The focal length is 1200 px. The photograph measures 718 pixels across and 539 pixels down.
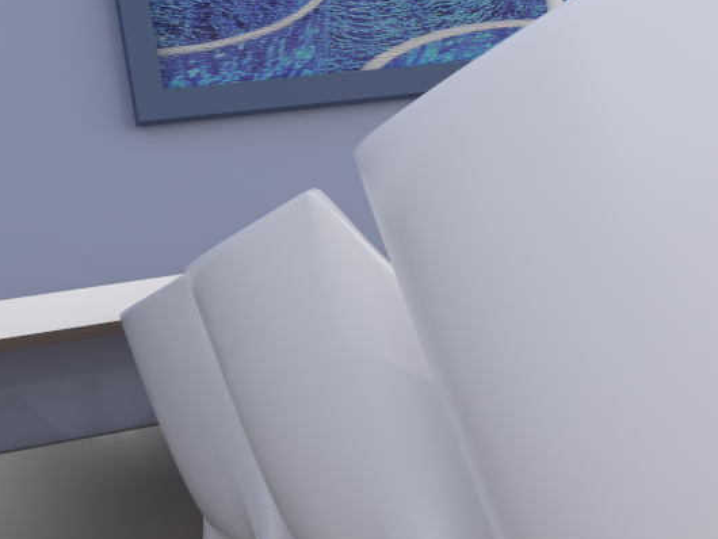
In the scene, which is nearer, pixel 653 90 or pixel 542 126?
pixel 653 90

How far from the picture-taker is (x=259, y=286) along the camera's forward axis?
994 mm

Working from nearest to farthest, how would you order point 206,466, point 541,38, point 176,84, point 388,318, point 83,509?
point 541,38, point 388,318, point 206,466, point 83,509, point 176,84

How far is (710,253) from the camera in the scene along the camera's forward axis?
43cm

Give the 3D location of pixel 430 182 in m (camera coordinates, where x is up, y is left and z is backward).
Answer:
(0.04, -0.03, -0.55)

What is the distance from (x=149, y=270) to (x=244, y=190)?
10.5 inches

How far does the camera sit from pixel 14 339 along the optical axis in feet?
6.60

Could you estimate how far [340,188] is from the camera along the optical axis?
2.63m

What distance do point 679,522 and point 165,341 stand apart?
112cm

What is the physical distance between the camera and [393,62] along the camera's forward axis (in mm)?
2623

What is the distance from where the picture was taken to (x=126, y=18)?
2455 mm

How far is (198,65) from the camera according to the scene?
2.49 metres

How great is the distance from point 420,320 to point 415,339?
0.96 ft

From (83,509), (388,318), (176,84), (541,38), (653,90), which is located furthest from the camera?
(176,84)

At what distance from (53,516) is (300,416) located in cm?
144

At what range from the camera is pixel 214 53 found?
2.50m

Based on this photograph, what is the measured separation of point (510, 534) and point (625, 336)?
195 mm

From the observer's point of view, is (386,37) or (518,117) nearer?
(518,117)

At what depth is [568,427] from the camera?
514 mm

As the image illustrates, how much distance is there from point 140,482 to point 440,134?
1936 mm

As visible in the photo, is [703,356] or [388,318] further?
[388,318]

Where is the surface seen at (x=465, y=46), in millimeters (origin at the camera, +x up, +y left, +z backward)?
(495, -236, -2681)

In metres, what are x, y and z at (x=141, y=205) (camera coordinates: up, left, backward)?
(0.13, 0.45, -2.49)
